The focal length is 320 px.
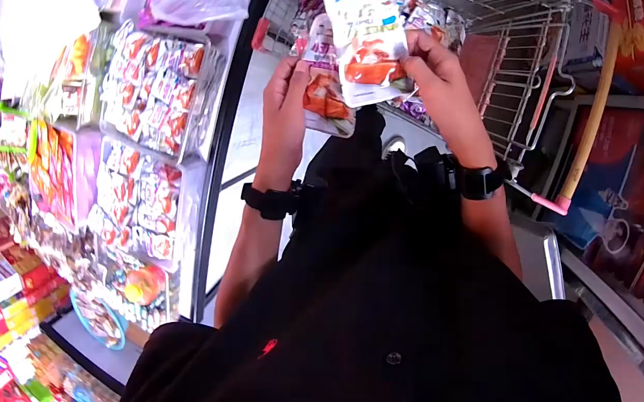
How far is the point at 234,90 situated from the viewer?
0.74 metres

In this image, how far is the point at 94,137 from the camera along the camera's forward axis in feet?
2.35

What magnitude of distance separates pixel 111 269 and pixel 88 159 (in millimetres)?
402

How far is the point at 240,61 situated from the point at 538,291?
1165 millimetres

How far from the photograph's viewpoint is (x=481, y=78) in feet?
2.21

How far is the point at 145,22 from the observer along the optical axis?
586mm

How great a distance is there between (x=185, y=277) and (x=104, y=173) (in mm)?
408

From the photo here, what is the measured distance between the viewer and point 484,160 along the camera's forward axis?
292mm

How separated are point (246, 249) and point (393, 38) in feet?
0.95

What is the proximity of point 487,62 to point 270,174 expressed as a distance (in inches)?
25.51

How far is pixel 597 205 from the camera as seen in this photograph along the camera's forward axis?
0.76 meters

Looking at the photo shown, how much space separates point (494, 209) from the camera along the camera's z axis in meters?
0.31

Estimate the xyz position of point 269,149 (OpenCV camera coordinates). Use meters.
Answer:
(-0.060, -0.058, 0.355)

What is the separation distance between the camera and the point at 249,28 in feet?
2.21

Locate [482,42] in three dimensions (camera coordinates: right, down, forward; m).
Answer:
(0.437, -0.423, 0.705)

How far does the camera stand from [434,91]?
279 millimetres

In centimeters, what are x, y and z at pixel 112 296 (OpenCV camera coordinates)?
(-67.8, 32.5, 83.7)

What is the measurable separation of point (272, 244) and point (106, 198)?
2.145 feet
